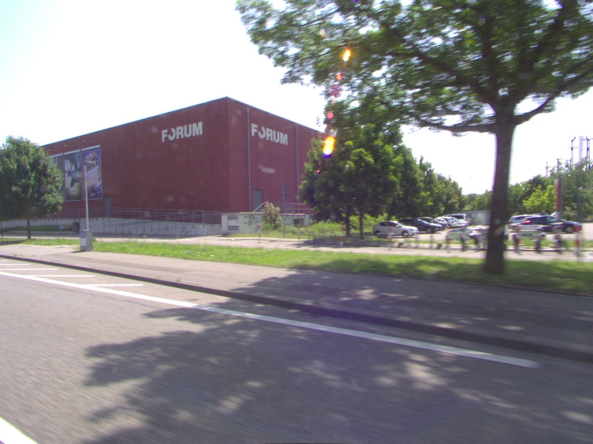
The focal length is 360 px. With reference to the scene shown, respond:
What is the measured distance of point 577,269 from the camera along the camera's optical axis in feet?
26.7

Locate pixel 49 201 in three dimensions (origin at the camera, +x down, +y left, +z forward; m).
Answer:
(-1.63, 20.13, 29.98)

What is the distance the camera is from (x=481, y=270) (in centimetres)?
855

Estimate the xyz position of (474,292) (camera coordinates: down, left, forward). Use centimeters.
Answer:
(134, -352, 710)

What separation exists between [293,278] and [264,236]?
16.3 metres

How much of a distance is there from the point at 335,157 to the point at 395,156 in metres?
3.71

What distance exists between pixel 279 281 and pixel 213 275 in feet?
7.14

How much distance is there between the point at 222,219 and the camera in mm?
29840

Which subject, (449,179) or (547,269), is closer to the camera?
(547,269)

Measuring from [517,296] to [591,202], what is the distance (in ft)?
225

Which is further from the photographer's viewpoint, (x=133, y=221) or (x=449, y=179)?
(x=449, y=179)

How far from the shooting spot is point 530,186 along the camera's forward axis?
62.1 meters

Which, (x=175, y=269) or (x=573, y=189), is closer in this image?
(x=175, y=269)

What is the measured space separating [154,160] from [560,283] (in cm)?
3911

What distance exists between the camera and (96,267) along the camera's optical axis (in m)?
12.7

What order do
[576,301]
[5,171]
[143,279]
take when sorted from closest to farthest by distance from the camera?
[576,301]
[143,279]
[5,171]

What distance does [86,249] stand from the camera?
64.2 ft

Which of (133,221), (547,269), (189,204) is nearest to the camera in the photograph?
(547,269)

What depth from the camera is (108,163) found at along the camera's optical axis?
146ft

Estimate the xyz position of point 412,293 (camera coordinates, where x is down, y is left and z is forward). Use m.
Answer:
(1.38, -2.33, 7.24)

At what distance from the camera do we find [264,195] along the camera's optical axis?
37.7 metres

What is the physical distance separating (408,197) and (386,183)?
59.7 feet

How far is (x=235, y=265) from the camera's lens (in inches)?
468
